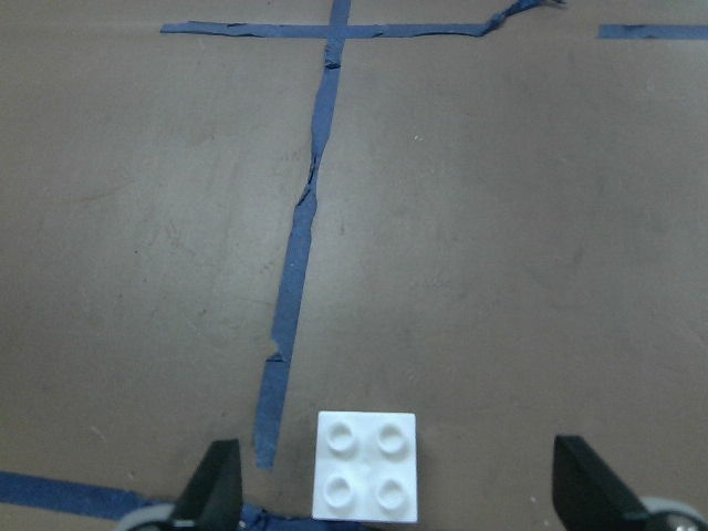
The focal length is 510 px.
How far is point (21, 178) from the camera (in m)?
0.253
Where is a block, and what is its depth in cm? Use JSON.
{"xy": [365, 458], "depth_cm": 16.1}
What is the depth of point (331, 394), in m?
0.192
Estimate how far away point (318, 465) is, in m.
0.161
